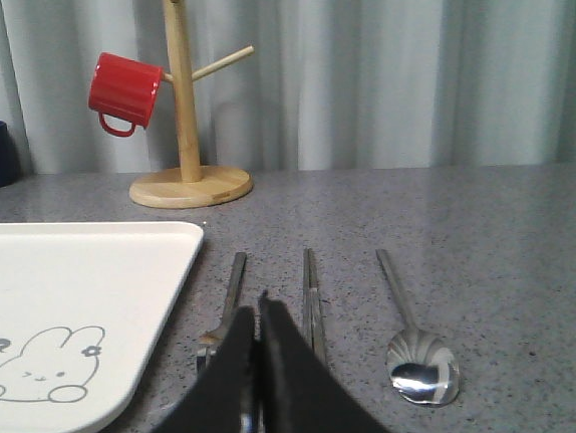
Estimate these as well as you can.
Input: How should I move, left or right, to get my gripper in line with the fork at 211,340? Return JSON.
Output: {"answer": "left"}
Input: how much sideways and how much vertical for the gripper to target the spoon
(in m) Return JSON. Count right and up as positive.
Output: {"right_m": 0.087, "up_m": -0.104}
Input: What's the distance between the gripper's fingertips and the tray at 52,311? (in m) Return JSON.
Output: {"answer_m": 0.275}
